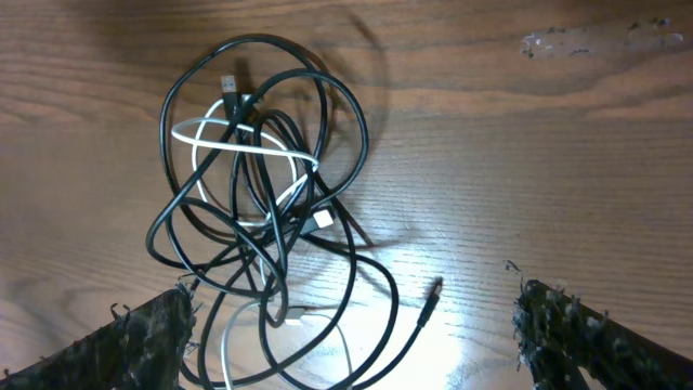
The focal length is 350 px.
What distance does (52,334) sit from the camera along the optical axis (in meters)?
0.438

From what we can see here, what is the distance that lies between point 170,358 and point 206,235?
25.6cm

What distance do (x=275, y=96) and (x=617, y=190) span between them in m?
0.246

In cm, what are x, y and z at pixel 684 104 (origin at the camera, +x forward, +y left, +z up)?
(20.2, -19.8, 5.1)

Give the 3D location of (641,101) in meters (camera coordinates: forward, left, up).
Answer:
(0.208, -0.178, 0.055)

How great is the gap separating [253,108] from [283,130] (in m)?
0.031

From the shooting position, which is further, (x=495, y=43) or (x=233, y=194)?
(x=233, y=194)

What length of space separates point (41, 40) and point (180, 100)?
169 mm

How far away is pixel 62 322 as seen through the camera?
426 mm

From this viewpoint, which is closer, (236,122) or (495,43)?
(495,43)

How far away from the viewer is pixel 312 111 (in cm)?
27.1

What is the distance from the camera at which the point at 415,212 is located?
10.38 inches

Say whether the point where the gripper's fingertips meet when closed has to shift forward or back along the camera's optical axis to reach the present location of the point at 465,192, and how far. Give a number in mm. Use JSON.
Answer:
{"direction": "forward", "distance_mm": 155}

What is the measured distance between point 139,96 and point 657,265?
421mm

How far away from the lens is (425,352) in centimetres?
28.6

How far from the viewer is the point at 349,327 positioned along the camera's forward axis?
0.993 ft

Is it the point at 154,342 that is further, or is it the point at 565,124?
the point at 565,124

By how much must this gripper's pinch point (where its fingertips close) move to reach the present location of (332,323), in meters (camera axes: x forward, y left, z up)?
(0.207, 0.009, -0.077)

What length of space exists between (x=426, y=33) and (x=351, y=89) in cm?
6.3

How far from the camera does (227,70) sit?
0.286m

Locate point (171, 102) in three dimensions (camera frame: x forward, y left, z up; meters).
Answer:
(0.309, 0.152, 0.080)

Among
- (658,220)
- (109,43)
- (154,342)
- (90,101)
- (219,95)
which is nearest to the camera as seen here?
(154,342)

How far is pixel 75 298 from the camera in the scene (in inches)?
16.09

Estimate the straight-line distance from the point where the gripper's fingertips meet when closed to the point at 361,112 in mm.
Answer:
182

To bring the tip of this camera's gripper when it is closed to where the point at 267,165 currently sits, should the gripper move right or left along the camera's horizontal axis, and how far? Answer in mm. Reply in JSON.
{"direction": "left", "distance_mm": 62}

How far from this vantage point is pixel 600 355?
72 mm

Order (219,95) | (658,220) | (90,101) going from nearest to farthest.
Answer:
(658,220), (219,95), (90,101)
